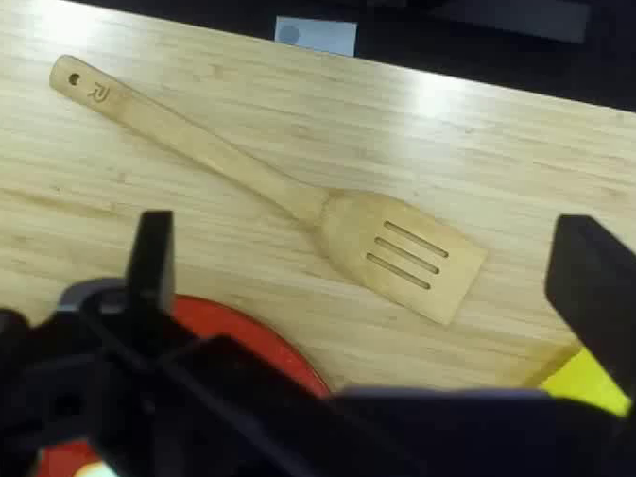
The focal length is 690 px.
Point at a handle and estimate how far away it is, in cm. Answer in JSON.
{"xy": [80, 82], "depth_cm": 45.0}
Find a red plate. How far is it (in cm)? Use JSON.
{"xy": [211, 318], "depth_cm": 44.1}
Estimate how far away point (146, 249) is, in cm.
13.6
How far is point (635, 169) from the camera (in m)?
0.443
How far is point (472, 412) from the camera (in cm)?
9.3
